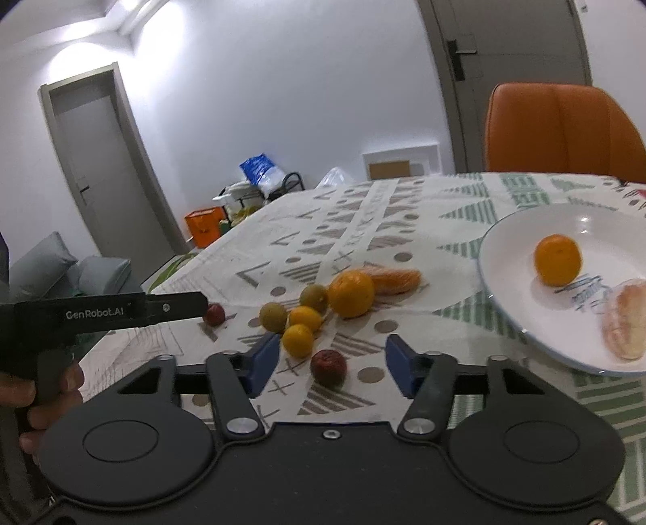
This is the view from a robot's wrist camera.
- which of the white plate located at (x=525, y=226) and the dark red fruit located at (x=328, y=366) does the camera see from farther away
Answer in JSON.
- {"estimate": "white plate"}
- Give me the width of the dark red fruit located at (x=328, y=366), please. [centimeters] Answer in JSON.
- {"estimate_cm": 2.7}
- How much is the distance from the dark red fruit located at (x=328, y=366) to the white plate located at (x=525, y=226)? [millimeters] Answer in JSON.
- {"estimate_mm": 213}
